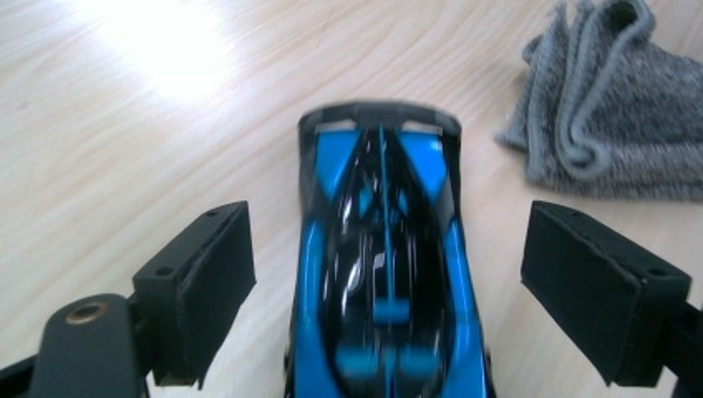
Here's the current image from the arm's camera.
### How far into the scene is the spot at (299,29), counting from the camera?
About 228 mm.

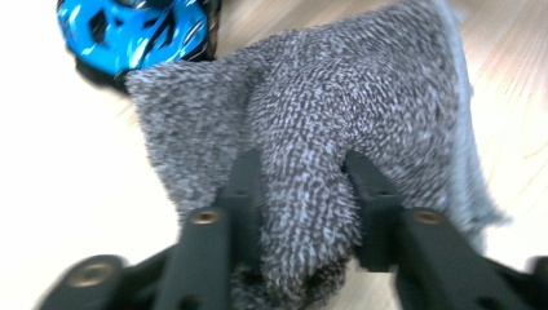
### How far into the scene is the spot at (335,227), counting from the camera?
About 75 mm.

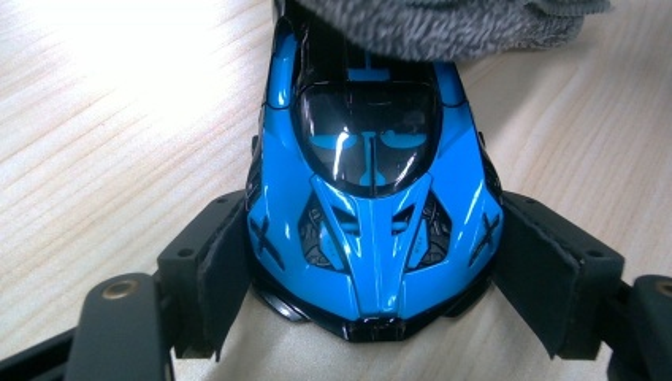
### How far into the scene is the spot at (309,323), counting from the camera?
About 96 mm.

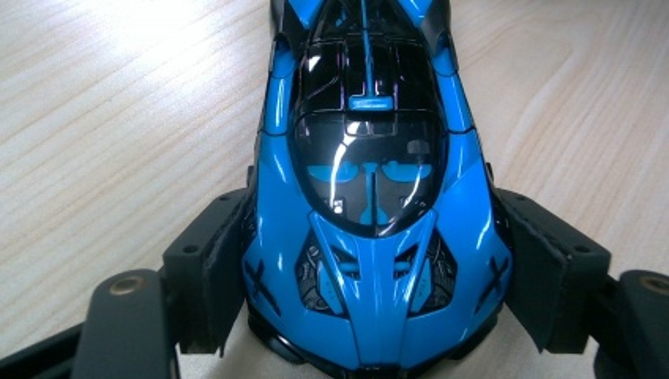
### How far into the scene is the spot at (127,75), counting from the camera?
About 143 mm.

